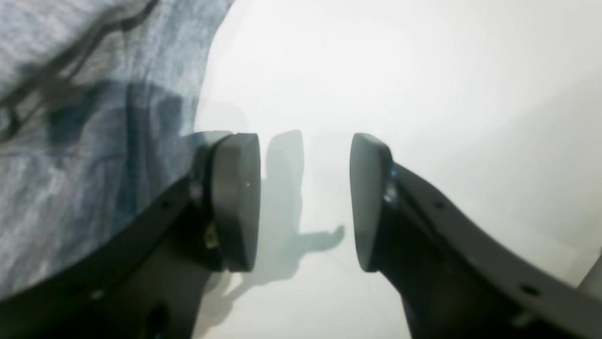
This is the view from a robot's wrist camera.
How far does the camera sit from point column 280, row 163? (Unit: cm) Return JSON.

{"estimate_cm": 15.5}

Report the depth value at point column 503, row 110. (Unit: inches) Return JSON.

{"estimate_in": 7.5}

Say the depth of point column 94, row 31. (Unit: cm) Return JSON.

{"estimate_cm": 10.5}

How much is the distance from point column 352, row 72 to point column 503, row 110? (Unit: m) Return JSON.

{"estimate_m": 0.108}

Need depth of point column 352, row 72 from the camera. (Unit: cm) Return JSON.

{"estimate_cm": 14.9}

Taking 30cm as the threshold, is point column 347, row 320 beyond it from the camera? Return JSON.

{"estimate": false}

